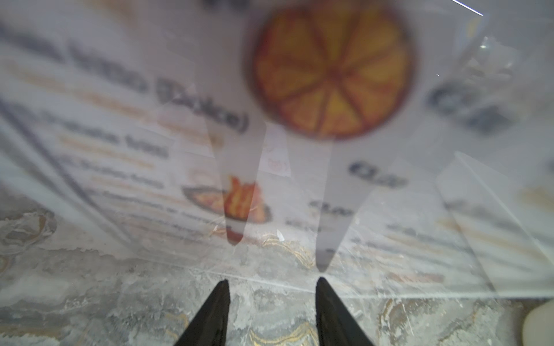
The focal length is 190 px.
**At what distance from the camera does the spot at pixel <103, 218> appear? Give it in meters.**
0.136 m

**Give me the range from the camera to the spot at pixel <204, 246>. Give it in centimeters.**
14.9 cm

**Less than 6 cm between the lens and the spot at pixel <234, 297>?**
nope

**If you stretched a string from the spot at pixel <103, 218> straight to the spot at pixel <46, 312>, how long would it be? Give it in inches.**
2.2 in

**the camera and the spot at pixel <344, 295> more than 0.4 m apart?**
nope

